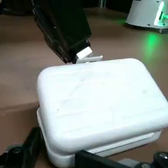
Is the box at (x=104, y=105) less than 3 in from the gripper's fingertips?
yes
